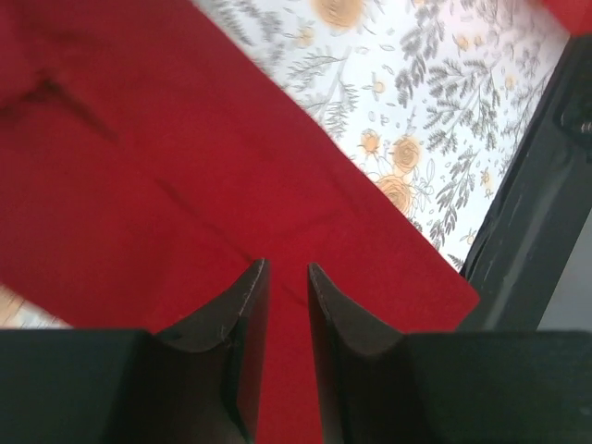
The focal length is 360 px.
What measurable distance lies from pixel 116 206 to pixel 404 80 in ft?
0.854

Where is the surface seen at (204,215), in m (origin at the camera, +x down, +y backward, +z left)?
(-0.007, -0.272, 0.063)

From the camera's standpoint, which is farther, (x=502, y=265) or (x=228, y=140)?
(x=502, y=265)

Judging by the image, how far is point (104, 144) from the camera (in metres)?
0.244

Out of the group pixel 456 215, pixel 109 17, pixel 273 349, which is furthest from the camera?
pixel 456 215

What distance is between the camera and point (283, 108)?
282 mm

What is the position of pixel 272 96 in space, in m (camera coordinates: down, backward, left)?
(-0.099, -0.277, 0.012)

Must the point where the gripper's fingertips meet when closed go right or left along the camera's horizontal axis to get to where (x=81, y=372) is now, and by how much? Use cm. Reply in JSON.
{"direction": "left", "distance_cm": 1.7}

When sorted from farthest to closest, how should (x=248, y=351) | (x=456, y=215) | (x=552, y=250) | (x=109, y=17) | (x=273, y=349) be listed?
(x=552, y=250), (x=456, y=215), (x=273, y=349), (x=109, y=17), (x=248, y=351)

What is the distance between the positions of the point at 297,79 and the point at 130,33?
12.3 cm

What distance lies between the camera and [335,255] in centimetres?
31.4

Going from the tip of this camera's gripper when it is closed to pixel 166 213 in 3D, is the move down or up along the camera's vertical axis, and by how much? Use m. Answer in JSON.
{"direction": "up", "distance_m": 0.027}

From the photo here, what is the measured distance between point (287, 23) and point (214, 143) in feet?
0.368

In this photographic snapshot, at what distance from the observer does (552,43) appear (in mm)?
368

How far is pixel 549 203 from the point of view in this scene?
394 mm

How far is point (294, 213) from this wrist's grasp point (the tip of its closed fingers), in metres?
0.150

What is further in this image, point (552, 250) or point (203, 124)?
point (552, 250)

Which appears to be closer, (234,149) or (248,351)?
(248,351)

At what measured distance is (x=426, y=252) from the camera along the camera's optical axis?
345mm

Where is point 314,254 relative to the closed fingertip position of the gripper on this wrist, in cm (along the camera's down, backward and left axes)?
(0.7, -15.8, -2.3)

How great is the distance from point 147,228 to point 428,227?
0.251 metres

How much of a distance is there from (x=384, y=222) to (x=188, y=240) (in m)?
0.170

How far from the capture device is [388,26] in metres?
0.308

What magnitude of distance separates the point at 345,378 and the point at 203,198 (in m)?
0.237

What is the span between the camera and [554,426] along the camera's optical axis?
0.094ft

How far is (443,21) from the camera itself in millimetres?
325

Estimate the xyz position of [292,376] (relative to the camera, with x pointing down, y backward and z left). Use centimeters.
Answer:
(13.1, -31.3, -0.4)
